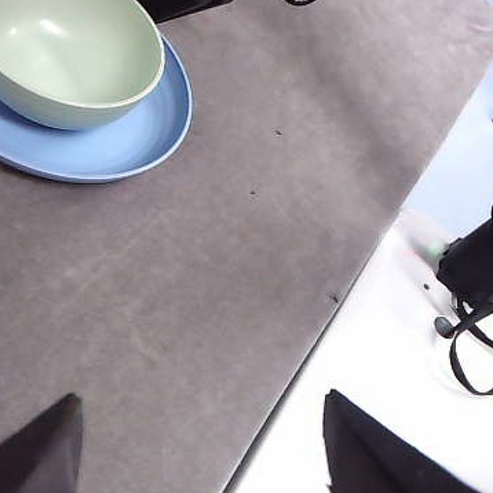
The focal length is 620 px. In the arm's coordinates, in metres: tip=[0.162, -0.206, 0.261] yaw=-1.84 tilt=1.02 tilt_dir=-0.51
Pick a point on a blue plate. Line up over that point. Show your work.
Blue plate: at (86, 156)
Where the gripper would land: below the image
Gap right in the image ≈ -0.008 m
Gap up in the image ≈ 0.273 m
Image right, in the arm's axes = (cos(yaw), sin(yaw)) = (cos(-1.84), sin(-1.84)) = (-0.266, -0.964)
Image up, in the arm's axes = (-sin(yaw), cos(yaw)) = (0.964, -0.266)
Move = gap right × image right + gap up × image up = -0.008 × (-0.266, -0.964) + 0.273 × (0.964, -0.266) = (0.265, -0.065) m
New position = tip + move = (0.162, -0.206) + (0.265, -0.065) = (0.427, -0.271) m
Distance to move = √(0.265² + (-0.065)²) = 0.273 m
Lined up before the move (within 0.02 m)? 0.273 ≥ 0.02, so no
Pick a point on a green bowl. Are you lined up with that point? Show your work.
Green bowl: at (59, 40)
Where the gripper would land: below the image
Gap right in the image ≈ -0.040 m
Gap up in the image ≈ 0.376 m
Image right, in the arm's axes = (cos(yaw), sin(yaw)) = (cos(-1.84), sin(-1.84)) = (-0.266, -0.964)
Image up, in the arm's axes = (-sin(yaw), cos(yaw)) = (0.964, -0.266)
Move = gap right × image right + gap up × image up = -0.040 × (-0.266, -0.964) + 0.376 × (0.964, -0.266) = (0.373, -0.061) m
New position = tip + move = (0.162, -0.206) + (0.373, -0.061) = (0.535, -0.267) m
Distance to move = √(0.373² + (-0.061)²) = 0.378 m
Lined up (within 0.02 m)? 0.378 ≥ 0.02, so no
